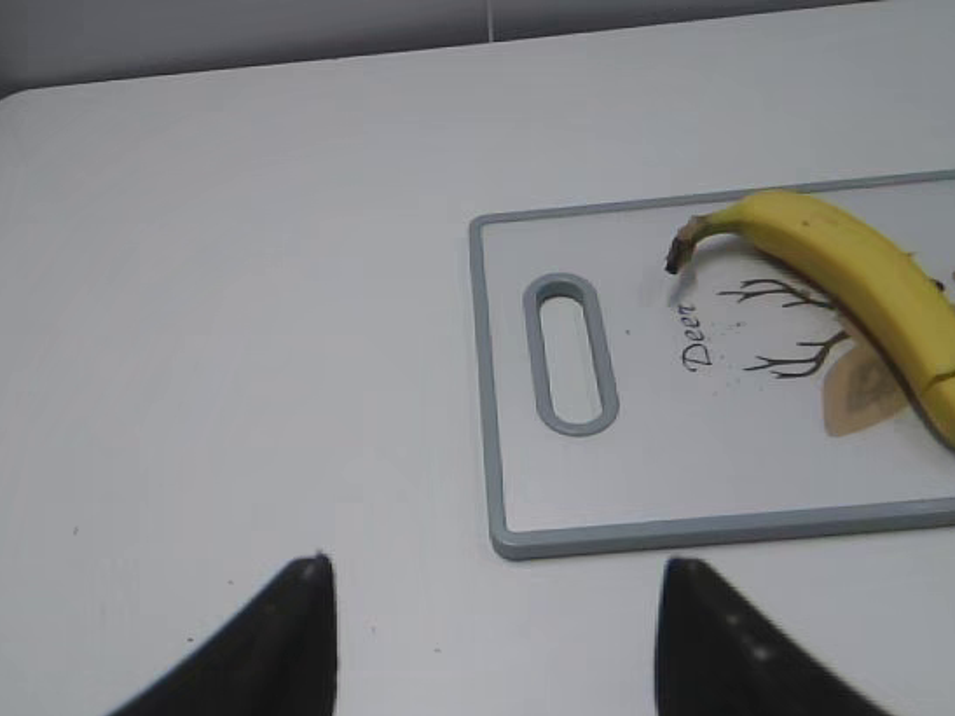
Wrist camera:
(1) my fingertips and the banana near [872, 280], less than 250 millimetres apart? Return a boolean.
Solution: false
